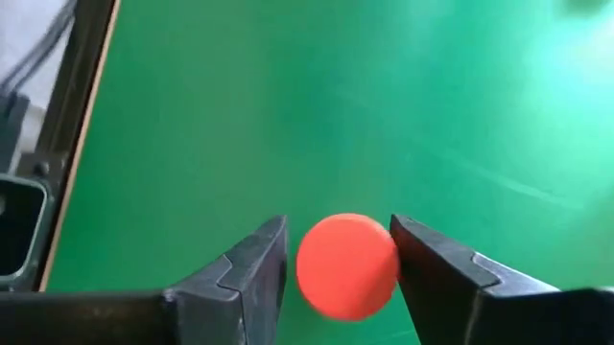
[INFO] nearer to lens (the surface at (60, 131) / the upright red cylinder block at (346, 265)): upright red cylinder block at (346, 265)
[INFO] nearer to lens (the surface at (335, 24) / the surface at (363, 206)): surface at (363, 206)
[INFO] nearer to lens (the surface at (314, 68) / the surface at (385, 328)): surface at (385, 328)
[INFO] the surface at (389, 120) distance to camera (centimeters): 16
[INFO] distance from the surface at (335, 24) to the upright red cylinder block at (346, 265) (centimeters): 14
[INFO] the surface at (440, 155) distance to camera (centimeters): 16
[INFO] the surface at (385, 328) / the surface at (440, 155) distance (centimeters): 9
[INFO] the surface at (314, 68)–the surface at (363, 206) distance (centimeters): 8
